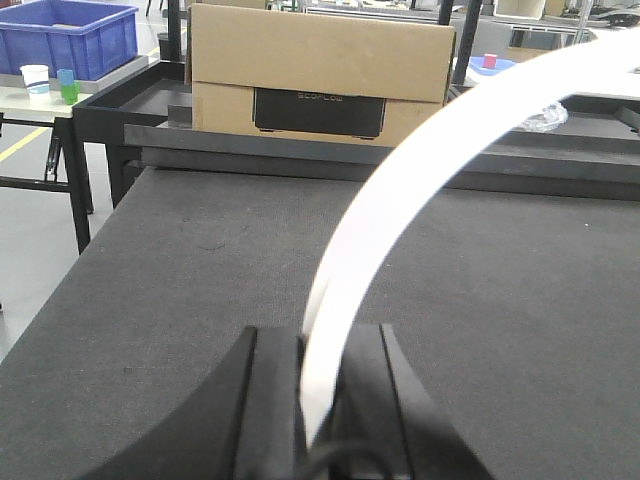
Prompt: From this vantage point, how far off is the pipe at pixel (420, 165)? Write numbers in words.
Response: Ninety-one millimetres

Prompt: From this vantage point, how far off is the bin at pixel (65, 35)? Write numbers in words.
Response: One thousand two hundred ninety-seven millimetres

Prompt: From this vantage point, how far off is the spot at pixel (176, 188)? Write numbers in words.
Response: Eight hundred sixty-six millimetres

